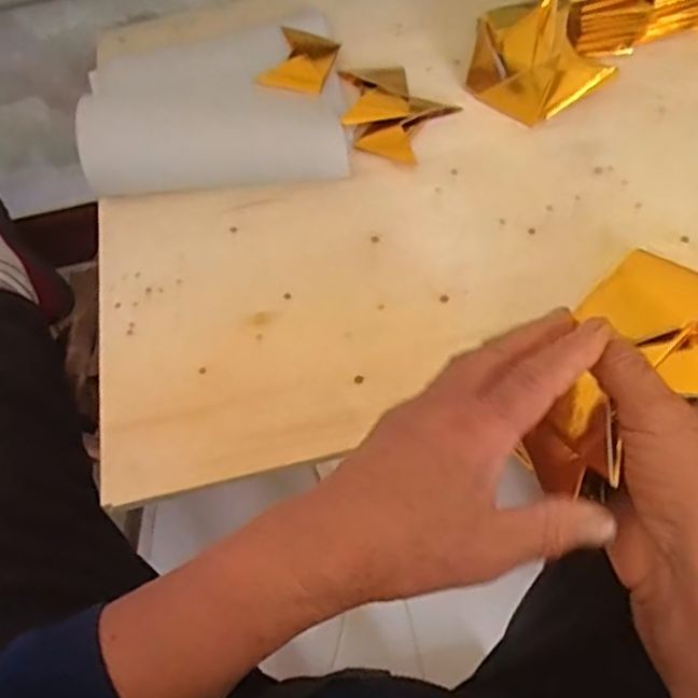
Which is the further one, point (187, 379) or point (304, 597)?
point (187, 379)

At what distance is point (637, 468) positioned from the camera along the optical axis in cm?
26.6

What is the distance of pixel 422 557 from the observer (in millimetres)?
251

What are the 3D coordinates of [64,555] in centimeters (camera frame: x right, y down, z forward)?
(-21.7, 15.7, 51.0)

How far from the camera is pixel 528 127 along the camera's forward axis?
687mm

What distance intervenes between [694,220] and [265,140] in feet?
1.346

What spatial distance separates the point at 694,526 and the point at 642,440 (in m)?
0.037

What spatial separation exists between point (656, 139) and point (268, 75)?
1.318 ft

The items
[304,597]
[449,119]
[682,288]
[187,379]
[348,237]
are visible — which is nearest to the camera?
[304,597]

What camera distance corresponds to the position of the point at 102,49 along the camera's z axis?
34.07 inches

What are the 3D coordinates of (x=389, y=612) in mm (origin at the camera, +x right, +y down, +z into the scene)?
(50, 328, 834)

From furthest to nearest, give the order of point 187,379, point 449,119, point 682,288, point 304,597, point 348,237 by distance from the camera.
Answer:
1. point 449,119
2. point 348,237
3. point 187,379
4. point 682,288
5. point 304,597

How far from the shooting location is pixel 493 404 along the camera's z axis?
268 mm

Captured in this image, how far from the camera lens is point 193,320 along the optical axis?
59.1 cm

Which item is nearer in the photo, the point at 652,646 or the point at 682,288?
the point at 652,646

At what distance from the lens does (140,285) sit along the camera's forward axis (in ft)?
2.045

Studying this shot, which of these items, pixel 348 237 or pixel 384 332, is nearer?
pixel 384 332

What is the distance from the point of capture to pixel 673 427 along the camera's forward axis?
10.21 inches

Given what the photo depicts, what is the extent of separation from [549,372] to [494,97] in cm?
50.5

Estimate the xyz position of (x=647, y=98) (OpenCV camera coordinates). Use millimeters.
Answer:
(305, -256, 685)

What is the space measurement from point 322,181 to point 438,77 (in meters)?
0.205

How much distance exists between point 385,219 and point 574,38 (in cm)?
30.2

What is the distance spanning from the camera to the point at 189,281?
2.040 ft
